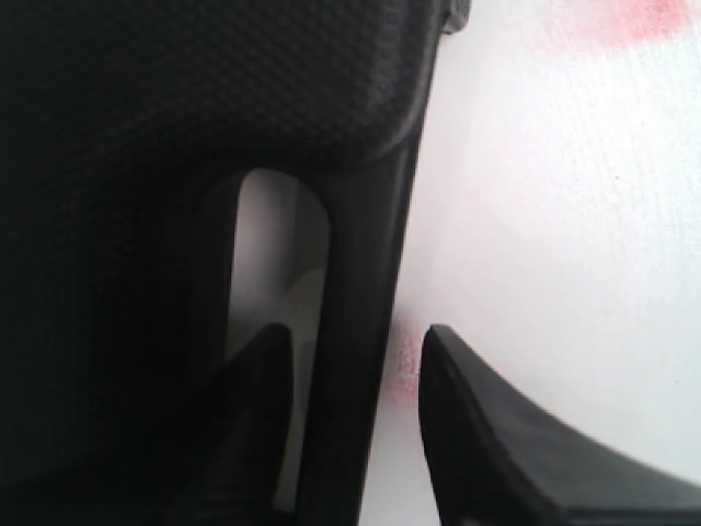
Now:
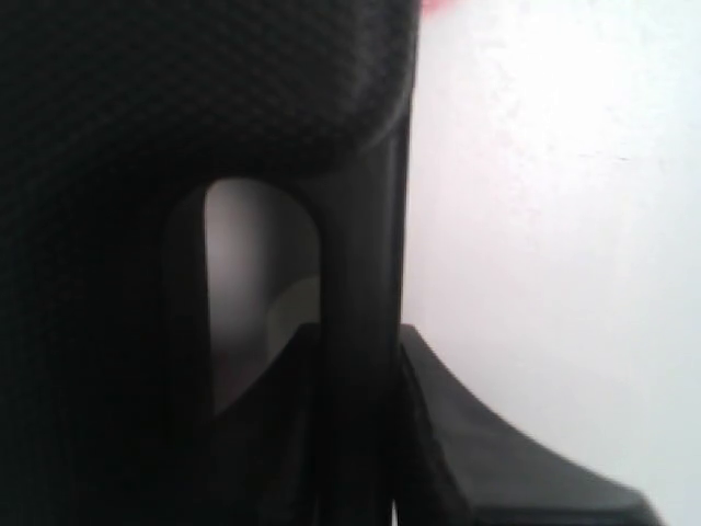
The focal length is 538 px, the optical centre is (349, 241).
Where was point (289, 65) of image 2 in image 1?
moved
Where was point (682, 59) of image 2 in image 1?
out of view
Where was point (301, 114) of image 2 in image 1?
moved
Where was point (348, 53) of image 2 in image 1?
moved
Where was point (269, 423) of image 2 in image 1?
on the gripper
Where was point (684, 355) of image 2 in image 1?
out of view
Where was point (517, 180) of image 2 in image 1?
out of view
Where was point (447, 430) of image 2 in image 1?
on the gripper
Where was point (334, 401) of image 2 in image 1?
on the gripper
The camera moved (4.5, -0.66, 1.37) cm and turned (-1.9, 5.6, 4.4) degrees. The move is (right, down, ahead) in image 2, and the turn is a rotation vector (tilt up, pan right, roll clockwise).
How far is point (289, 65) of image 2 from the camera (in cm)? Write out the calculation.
Match in image 1: it moved, so can't triangulate
Depth ≈ 6.2 cm
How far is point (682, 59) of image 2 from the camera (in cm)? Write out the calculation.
Match in image 1: out of view, so can't triangulate
Depth ≈ 11.7 cm
